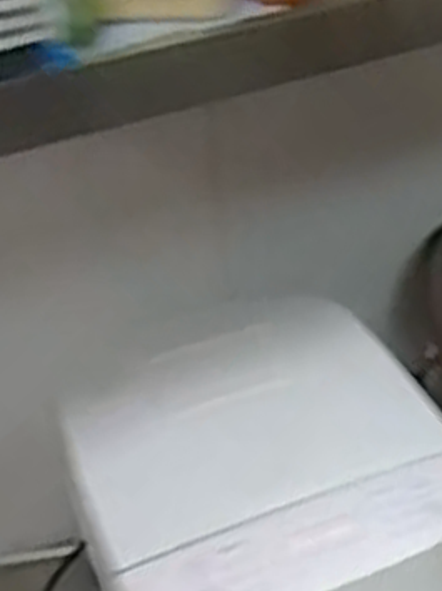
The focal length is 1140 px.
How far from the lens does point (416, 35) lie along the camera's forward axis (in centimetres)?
70.1

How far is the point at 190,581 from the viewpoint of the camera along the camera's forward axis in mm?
702

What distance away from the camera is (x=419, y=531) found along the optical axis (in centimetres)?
69.8

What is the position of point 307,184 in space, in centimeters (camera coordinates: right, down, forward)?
(8.1, -10.4, 106.2)

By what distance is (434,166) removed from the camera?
1.133 metres

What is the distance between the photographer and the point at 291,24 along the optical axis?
2.132ft

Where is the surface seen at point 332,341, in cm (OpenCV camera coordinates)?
(8.3, 3.4, 85.1)

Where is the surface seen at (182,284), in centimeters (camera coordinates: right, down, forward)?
(-3.5, -1.1, 107.7)

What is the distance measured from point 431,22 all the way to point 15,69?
0.274 metres

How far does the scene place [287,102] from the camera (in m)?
0.970

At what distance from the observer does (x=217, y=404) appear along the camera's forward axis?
0.819m

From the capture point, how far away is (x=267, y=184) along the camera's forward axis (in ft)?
3.394

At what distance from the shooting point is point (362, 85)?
1016 millimetres
